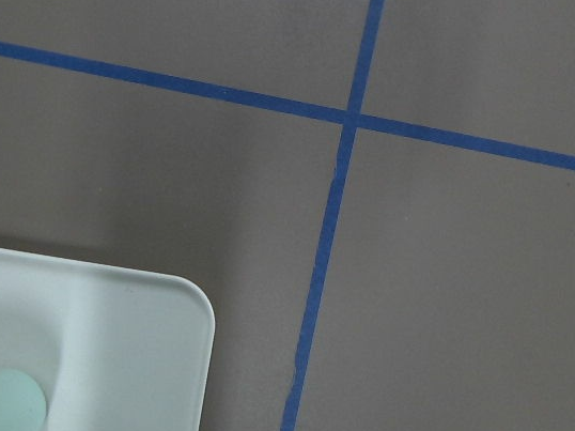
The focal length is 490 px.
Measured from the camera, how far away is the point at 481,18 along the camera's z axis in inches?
13.84

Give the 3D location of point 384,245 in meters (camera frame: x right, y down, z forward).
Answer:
(0.070, 0.022, 0.358)

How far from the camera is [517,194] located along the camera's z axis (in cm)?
35.7

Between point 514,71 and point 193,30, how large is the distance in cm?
23.2

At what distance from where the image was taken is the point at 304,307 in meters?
0.360

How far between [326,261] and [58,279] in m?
0.193

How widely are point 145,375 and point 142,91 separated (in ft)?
0.672

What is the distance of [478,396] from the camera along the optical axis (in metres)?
0.363

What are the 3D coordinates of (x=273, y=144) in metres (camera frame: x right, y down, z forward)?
(-0.010, -0.051, 0.355)

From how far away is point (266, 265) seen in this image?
0.359 m

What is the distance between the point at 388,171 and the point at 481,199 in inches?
2.79

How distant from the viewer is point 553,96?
35.4 centimetres

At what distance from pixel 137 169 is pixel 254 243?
0.100 meters

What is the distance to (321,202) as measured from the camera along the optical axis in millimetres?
357

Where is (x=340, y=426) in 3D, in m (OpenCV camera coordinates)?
(0.039, 0.155, 0.364)

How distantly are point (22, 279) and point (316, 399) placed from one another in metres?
0.229

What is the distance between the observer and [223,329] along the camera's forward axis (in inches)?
14.18

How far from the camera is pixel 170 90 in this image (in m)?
0.353
